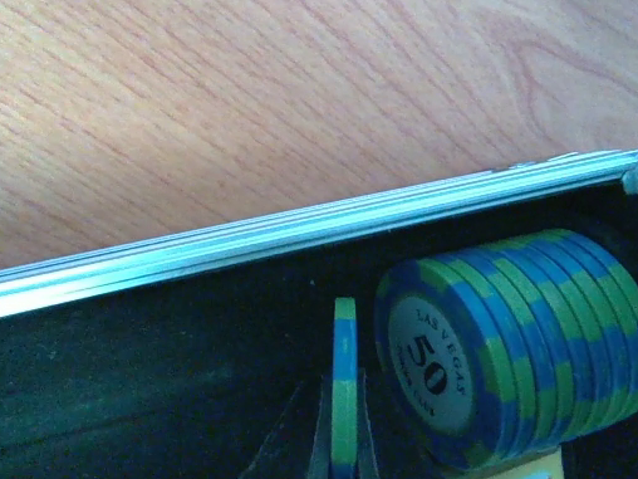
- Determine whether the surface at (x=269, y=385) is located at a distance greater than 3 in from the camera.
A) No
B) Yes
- B)
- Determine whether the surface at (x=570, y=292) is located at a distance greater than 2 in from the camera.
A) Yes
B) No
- A)
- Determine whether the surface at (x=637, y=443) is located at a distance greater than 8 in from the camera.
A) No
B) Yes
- A)
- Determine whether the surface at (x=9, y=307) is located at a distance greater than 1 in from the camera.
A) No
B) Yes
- B)
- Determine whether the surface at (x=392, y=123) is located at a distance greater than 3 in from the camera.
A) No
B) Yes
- B)
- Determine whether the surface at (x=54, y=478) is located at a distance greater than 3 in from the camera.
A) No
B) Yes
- B)
